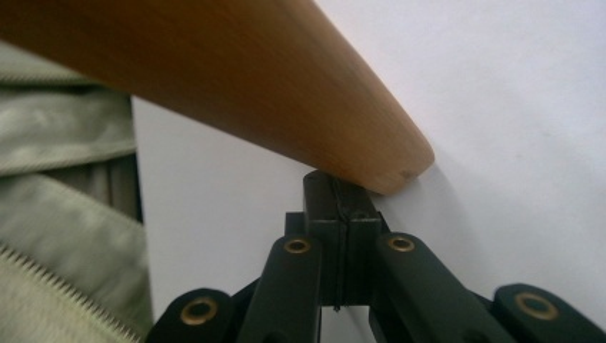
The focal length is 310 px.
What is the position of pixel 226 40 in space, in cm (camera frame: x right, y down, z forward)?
(-0.9, -1.5, 3.5)

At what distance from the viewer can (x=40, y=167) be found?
0.14m

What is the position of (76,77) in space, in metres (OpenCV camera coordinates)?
(-0.135, -0.056, 0.184)

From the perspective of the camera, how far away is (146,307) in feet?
0.49

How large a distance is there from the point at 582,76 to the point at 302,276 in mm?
132

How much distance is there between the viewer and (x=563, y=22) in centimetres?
12.8

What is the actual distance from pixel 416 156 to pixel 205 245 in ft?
0.27

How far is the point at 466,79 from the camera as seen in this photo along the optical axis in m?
0.13

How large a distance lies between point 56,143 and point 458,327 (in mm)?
186

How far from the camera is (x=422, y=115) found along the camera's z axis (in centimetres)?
12.3

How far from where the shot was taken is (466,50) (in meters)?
0.13

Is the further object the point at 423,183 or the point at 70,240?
the point at 70,240

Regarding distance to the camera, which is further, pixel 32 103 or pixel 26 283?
pixel 32 103

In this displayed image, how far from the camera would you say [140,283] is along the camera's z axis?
0.15 metres

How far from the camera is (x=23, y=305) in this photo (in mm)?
112

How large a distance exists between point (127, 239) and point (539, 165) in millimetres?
176

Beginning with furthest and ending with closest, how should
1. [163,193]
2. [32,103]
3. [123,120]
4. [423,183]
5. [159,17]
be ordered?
[123,120] → [32,103] → [163,193] → [423,183] → [159,17]
